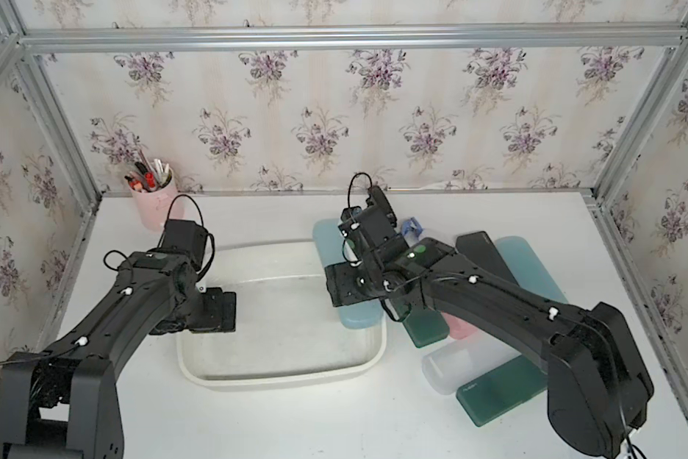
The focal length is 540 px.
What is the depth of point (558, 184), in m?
1.276
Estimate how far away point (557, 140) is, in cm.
118.2
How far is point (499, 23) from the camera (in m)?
0.976
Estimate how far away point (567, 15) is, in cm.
97.3
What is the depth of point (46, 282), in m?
1.089
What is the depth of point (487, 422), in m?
0.890
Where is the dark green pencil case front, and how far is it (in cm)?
(486, 398), 90.9 cm
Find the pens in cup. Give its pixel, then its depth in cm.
(142, 178), 109.6 cm
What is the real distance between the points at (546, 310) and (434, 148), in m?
0.701
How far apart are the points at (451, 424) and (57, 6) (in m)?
0.983
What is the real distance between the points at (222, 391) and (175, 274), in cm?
35.7
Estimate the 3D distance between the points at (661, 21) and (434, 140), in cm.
46.0
